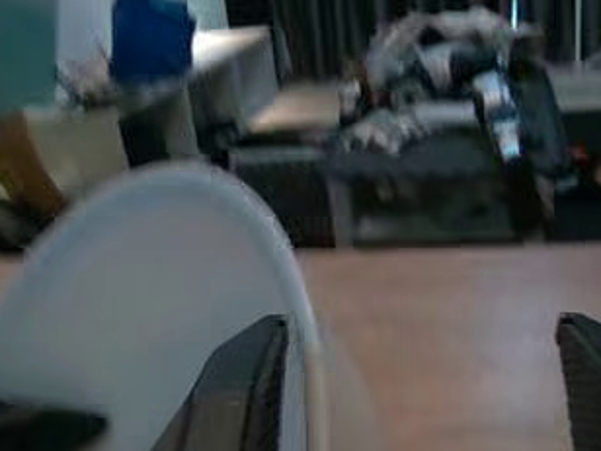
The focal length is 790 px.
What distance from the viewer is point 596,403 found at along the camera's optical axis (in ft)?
0.29

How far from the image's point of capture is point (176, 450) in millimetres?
78

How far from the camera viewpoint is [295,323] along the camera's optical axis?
130 millimetres

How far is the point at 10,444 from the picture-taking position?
215 millimetres

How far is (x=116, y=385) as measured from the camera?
22.0 cm

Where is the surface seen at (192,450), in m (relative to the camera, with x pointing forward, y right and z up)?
(0.078, -0.011, -0.022)

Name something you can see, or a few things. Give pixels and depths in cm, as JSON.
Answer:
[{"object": "bowl", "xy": [102, 368], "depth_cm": 22.4}]

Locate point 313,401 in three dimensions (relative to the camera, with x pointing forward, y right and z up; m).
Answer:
(0.115, 0.002, -0.025)

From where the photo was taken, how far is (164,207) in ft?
0.56

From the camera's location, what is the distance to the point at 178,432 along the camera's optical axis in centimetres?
8.0

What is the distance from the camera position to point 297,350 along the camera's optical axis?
0.13 meters
